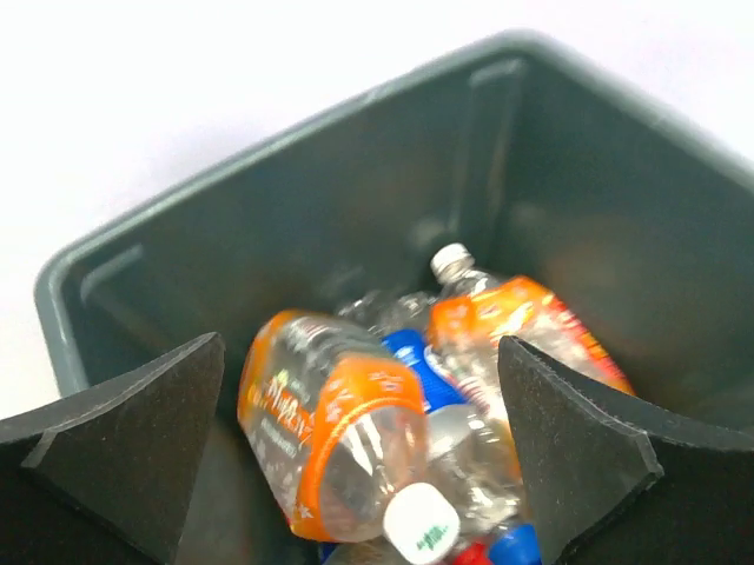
<question>if the hand moves 10 centimetres straight ahead, does it still fall short of the bin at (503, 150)</question>
<answer>Yep</answer>
<question>Which way is the bin from the fingertips, left or right, and how far, in cm? Roughly is fine. Don't use digits.</question>
<answer>Ten centimetres right</answer>
